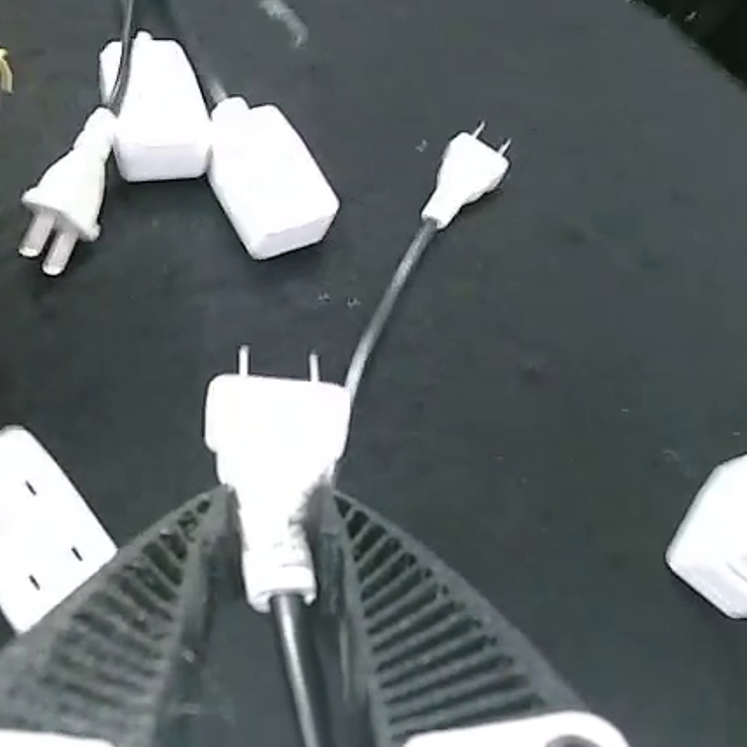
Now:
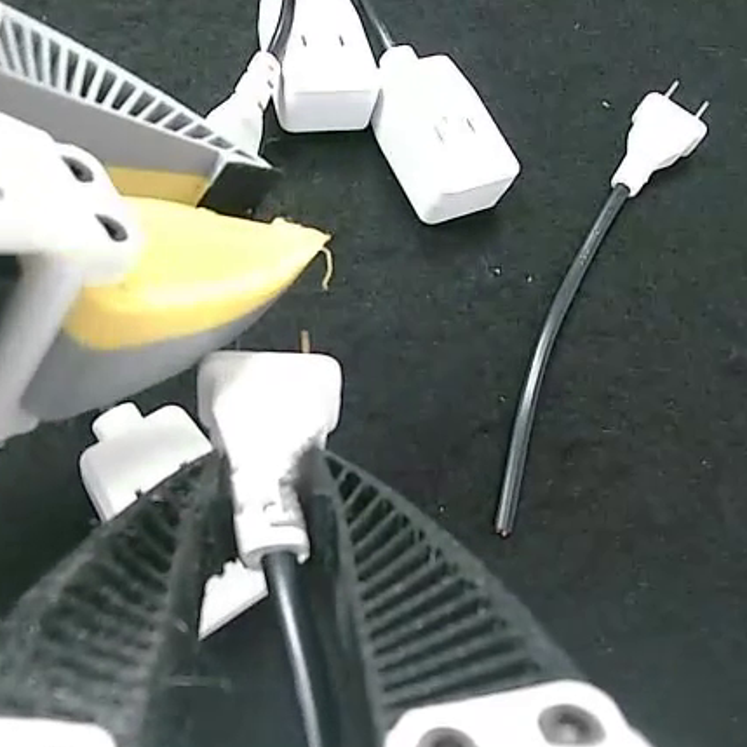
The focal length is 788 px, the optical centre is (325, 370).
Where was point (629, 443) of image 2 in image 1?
[432, 444]
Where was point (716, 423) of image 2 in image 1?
[509, 423]
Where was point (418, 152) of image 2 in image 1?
[242, 197]
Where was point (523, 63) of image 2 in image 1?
[347, 110]
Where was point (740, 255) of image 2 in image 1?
[536, 275]
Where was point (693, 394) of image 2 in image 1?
[490, 398]
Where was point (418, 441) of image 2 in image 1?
hidden
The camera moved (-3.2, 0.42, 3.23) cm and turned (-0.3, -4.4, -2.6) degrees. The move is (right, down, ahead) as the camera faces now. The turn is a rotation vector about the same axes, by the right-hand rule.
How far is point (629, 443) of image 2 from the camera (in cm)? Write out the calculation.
Match in image 1: (432, 444)
Lens distortion: small
With the camera's turn undone = (432, 444) rotated by (0.3, 4.4, 2.6) degrees = (491, 447)
Shift in x = 491 − 629 = -138 px
Pixels from centre = 491 − 325 = 166 px
Depth = (focal length × move right − pixels from centre × move ahead) / shift = (788 × (-3.2) − 166 × 3.23) / (-138) = (-2521.6 − 536.18) / (-138) = -3057.78 / (-138) = 22.2 cm
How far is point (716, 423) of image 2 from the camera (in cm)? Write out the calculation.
Match in image 1: (509, 423)
Lens distortion: small
With the camera's turn undone = (509, 423) rotated by (0.3, 4.4, 2.6) degrees = (571, 430)
Shift in x = 571 − 716 = -145 px
Pixels from centre = 571 − 325 = 246 px
Depth = (focal length × move right − pixels from centre × move ahead) / shift = (788 × (-3.2) − 246 × 3.23) / (-145) = (-2521.6 − 794.58) / (-145) = -3316.18 / (-145) = 22.9 cm
